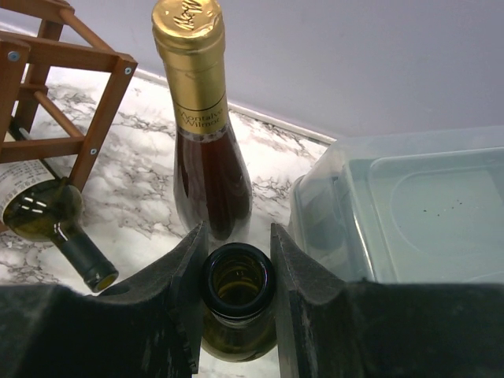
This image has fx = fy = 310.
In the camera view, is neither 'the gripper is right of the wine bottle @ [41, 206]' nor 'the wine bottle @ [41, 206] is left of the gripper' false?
Yes
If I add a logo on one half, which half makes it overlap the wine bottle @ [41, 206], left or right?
Left
